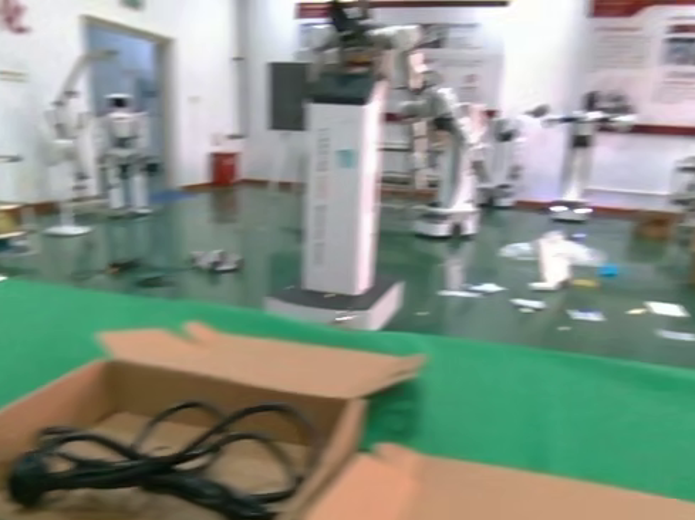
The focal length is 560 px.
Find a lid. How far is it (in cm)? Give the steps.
Position in the image: (340, 367)
Opposite edges: (97, 336), (402, 381)
Size in the image = sqrt((402 - 97)^2 + (381 - 336)^2) = 308 px
Real size ≈ 30.8 cm
Depth = focal length * real size / size in the image = 560 * 30.8 / 308 = 56.0 cm
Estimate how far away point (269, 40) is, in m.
6.480
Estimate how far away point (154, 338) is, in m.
0.622
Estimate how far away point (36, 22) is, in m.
5.024
